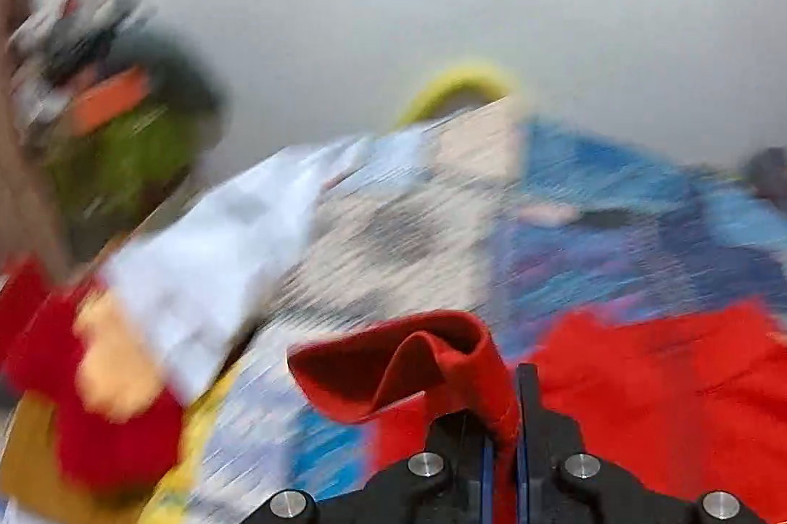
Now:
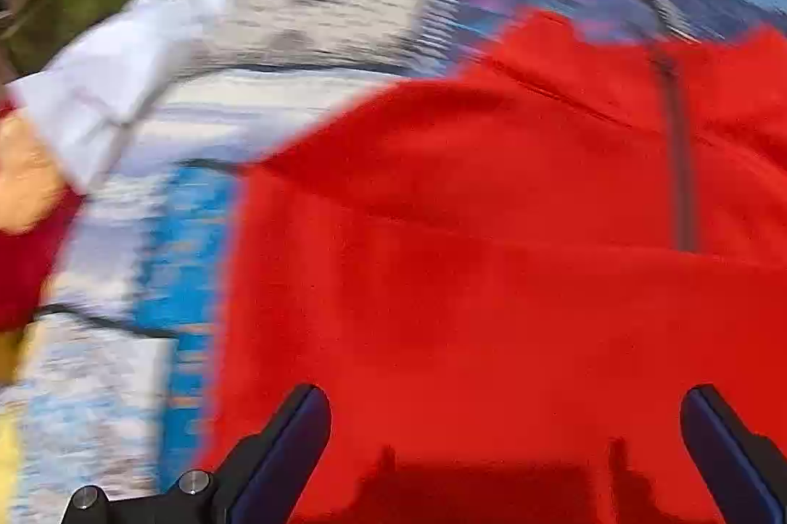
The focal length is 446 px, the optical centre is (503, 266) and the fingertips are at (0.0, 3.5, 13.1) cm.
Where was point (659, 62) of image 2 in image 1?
[662, 341]
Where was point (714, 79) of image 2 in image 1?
[703, 352]
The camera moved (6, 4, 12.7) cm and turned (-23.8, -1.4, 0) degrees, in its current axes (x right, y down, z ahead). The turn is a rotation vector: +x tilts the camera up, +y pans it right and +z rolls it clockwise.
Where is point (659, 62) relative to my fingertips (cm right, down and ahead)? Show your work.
Match in image 1: (662, 341)
Lens distortion: too large to triangulate
Estimated depth ≈ 23.8 cm
Right of the camera ≈ 9.4 cm
Down from the camera ≈ -12.3 cm
From the fingertips = (right, down, depth) - fingertips = (9.4, -12.3, 23.8) - (0.0, 3.5, 13.1) = (9.4, -15.8, 10.7) cm
Between the fingers? no
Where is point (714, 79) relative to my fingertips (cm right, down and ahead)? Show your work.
Match in image 1: (703, 352)
Lens distortion: too large to triangulate
Estimated depth ≈ 22.9 cm
Right of the camera ≈ 12.6 cm
Down from the camera ≈ -11.2 cm
From the fingertips = (right, down, depth) - fingertips = (12.6, -11.2, 22.9) - (0.0, 3.5, 13.1) = (12.6, -14.7, 9.8) cm
Between the fingers? no
